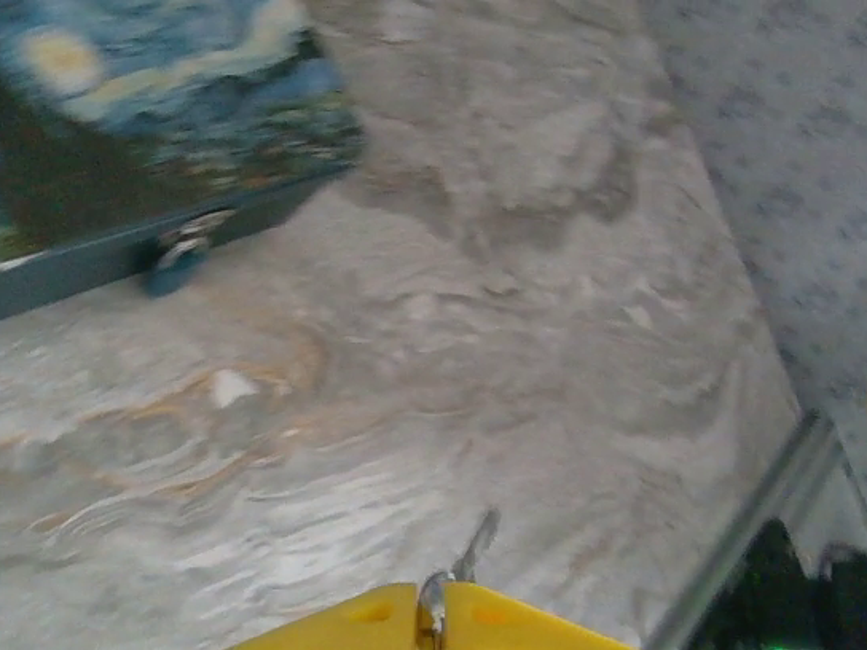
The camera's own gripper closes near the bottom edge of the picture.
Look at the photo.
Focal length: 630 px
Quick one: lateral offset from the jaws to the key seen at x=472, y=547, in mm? It comes to 27 mm right.
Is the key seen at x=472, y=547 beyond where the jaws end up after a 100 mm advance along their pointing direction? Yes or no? yes
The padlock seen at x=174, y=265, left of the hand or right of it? Pretty sure it's left.
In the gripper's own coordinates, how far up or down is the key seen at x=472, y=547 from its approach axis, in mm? Move 176 mm down.
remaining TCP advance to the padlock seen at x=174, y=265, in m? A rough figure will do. Something like 0.19 m.
